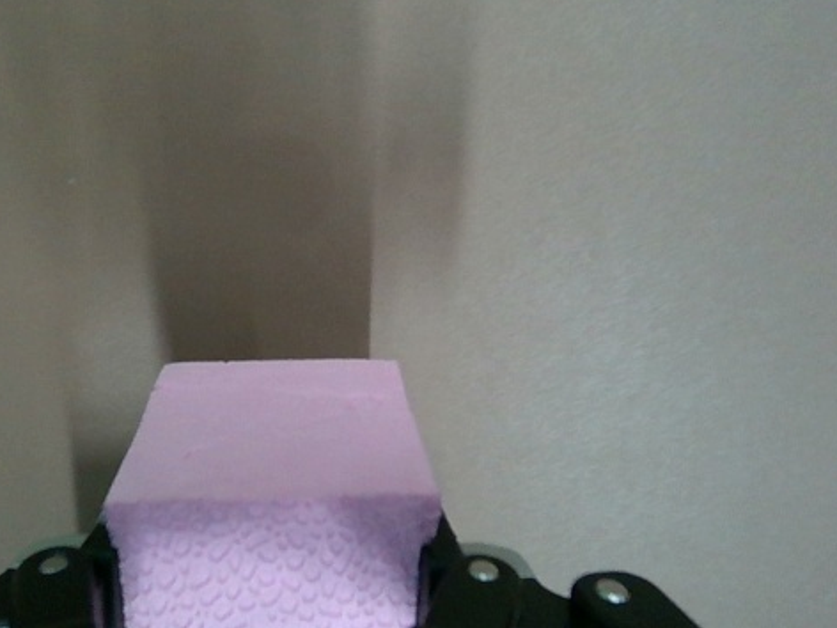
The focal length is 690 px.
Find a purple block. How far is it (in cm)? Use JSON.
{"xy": [272, 506], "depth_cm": 11.9}
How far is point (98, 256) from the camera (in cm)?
21.8
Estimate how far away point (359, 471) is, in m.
0.126
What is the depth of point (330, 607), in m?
0.123
